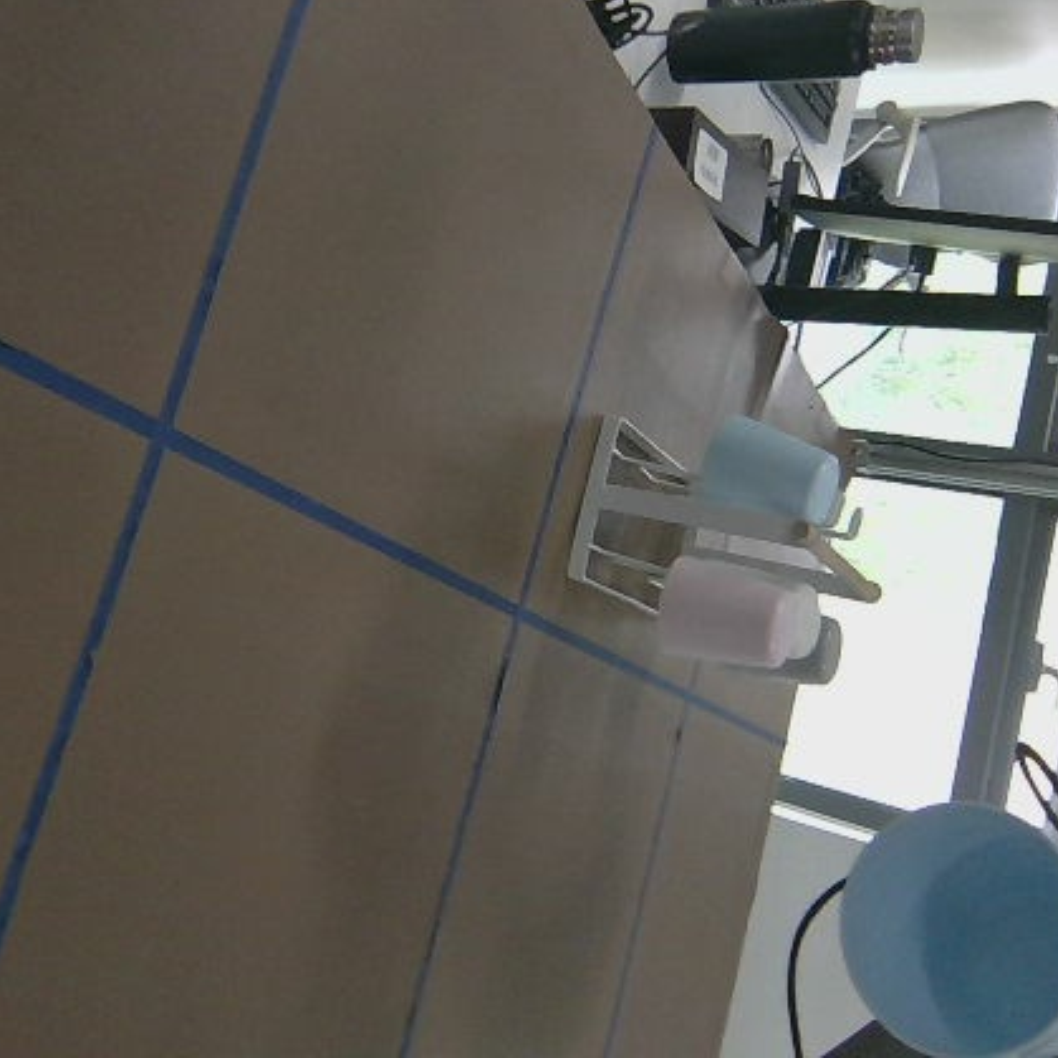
Is the light-blue cup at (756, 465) small enough across to fit between gripper fingers set to 1 inch? Return a boolean. false
The white label is the goal: which vertical direction on screen gets the light-blue cup there? up
